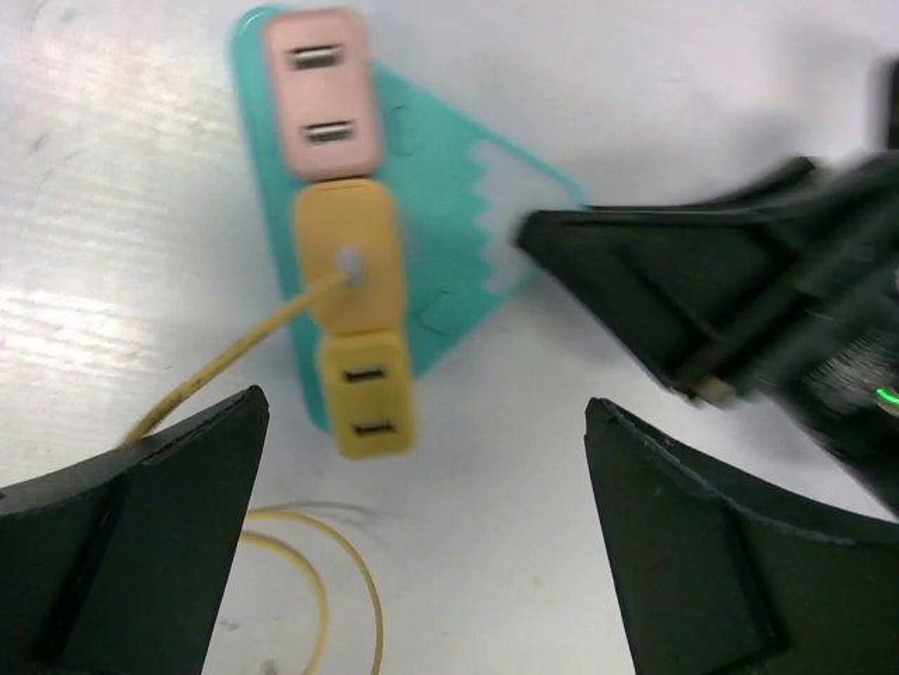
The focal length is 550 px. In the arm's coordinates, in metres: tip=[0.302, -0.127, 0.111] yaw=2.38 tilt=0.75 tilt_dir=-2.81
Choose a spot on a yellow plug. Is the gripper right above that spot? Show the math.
Yellow plug: at (363, 369)
Where the gripper would land: (394, 378)
Offset right in the image: about -0.010 m
Offset up in the image: about 0.004 m
Image right, in the arm's axes = (cos(yaw), sin(yaw)) = (cos(2.38), sin(2.38)) = (-0.724, 0.690)
Image up, in the arm's axes = (-sin(yaw), cos(yaw)) = (-0.690, -0.724)
Move = offset right * image right + offset up * image up = -0.010 * (-0.724, 0.690) + 0.004 * (-0.690, -0.724) = (0.004, -0.010) m
Target = tip + move = (0.302, -0.127) + (0.004, -0.010) = (0.306, -0.137) m
Distance to move = sqrt(0.004^2 + (-0.010)^2) = 0.011 m
Lined up (within 0.02 m)? 0.011 < 0.02, so yes
